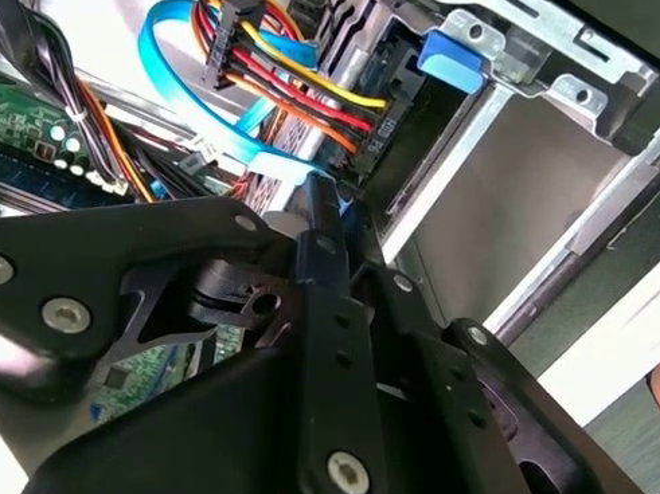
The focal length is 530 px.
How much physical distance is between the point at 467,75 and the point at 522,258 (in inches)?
3.76

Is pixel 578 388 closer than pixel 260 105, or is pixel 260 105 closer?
pixel 260 105

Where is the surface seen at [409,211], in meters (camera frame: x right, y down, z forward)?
(0.024, -0.011, 0.168)

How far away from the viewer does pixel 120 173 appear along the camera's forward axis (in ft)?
0.846

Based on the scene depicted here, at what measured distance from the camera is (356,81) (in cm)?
15.3

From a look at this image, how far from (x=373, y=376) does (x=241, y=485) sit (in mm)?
27

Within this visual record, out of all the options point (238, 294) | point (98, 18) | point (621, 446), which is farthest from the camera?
point (621, 446)

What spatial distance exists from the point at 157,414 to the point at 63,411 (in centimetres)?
1.3

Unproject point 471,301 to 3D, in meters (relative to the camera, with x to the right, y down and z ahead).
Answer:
(0.060, 0.023, 0.231)

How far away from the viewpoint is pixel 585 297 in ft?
0.545

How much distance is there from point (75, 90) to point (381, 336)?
0.180 m

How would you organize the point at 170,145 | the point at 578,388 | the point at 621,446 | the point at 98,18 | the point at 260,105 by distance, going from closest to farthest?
1. the point at 260,105
2. the point at 98,18
3. the point at 170,145
4. the point at 578,388
5. the point at 621,446

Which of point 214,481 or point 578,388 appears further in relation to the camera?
point 578,388

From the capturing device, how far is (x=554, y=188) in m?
0.204

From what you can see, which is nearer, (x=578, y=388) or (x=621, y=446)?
(x=578, y=388)

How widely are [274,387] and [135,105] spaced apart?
254 mm

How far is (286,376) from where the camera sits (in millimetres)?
81

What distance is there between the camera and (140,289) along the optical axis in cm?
9.0

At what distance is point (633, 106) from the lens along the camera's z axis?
0.465ft

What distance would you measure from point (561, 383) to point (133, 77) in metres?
0.392

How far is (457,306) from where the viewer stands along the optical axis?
9.41 inches

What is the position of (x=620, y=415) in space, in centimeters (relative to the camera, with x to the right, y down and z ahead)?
(94.1, 54.9, 178.1)

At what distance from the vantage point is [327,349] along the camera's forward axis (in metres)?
0.083
